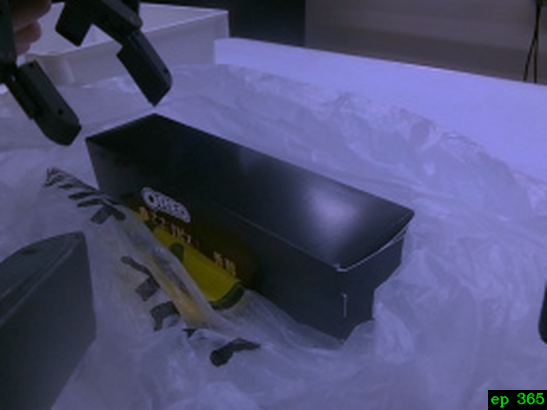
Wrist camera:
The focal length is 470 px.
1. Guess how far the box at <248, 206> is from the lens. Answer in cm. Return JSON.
{"value_cm": 18.8}
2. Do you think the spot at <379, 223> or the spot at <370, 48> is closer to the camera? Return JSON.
{"value": "spot at <379, 223>"}
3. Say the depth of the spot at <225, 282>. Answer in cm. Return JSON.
{"value_cm": 19.7}
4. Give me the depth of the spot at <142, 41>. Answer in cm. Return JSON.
{"value_cm": 28.3}
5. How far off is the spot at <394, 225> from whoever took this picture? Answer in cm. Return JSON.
{"value_cm": 17.3}
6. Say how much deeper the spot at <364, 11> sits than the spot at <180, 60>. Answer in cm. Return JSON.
{"value_cm": 117.5}
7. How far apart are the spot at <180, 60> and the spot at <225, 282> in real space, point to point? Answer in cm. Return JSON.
{"value_cm": 31.4}
